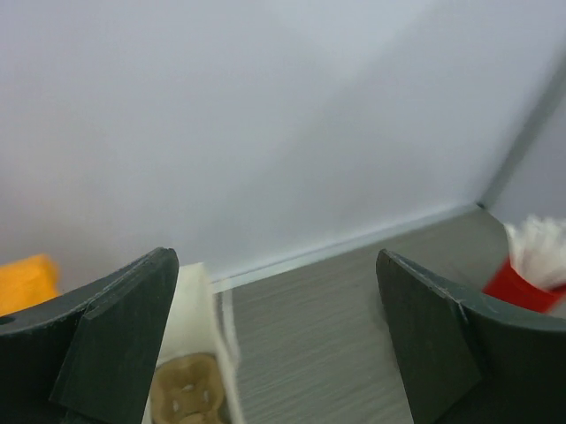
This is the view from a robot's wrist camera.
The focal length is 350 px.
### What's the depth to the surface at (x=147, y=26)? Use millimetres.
396

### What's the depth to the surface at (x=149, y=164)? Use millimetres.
505

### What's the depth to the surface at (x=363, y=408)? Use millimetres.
558

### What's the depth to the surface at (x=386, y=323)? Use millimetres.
679

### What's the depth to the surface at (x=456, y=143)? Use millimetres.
780

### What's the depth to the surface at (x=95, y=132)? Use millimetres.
445

